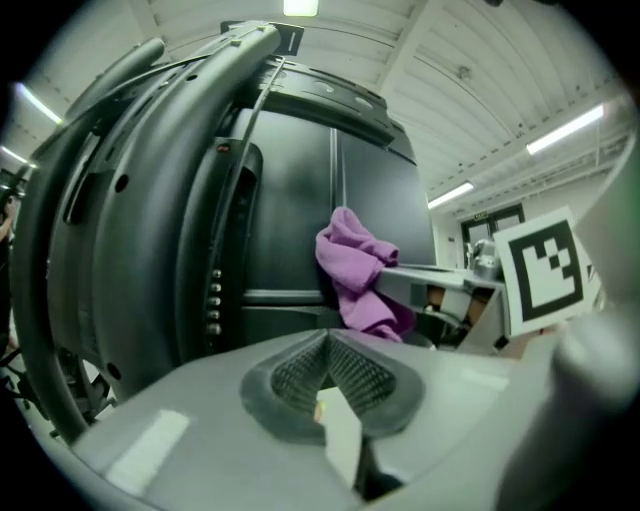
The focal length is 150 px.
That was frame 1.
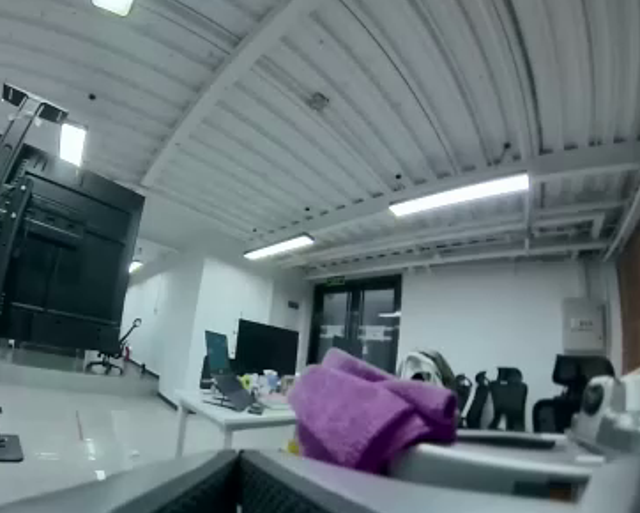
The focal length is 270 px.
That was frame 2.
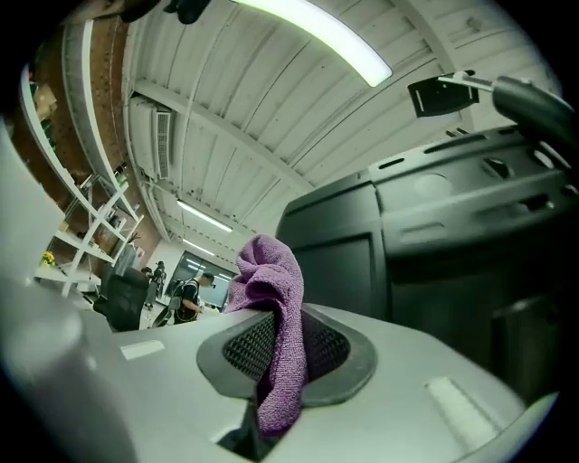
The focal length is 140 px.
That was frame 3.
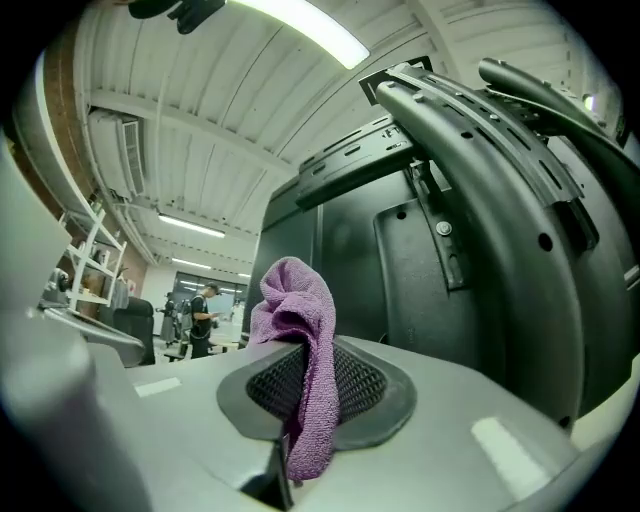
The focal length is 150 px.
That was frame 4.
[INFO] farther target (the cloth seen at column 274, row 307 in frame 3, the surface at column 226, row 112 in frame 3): surface at column 226, row 112 in frame 3
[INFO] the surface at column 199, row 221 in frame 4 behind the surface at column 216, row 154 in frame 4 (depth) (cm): 98.8
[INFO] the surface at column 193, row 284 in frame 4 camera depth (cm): 418.1
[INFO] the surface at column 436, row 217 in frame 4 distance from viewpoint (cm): 14.8
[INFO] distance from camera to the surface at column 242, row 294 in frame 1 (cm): 15.2
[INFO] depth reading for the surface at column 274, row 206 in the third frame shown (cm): 231.3
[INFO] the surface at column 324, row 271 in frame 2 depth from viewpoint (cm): 489.6
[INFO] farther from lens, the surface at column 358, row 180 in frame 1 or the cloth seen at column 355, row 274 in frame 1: surface at column 358, row 180 in frame 1
